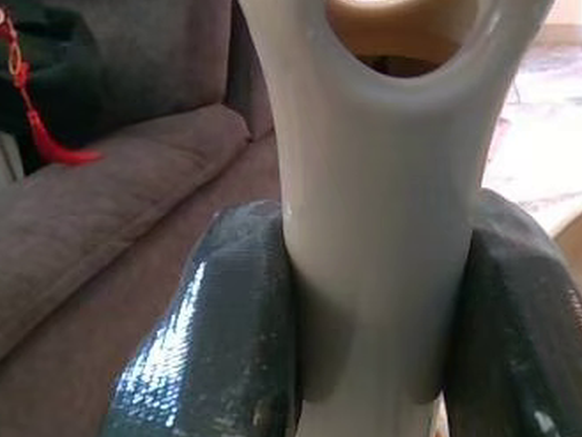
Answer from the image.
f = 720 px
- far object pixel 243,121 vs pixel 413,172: pixel 243,121
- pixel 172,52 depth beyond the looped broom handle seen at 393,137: 919mm
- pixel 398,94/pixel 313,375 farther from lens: pixel 313,375
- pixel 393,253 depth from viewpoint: 72mm
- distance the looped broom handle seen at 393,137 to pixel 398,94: 4mm
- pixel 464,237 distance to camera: 73mm
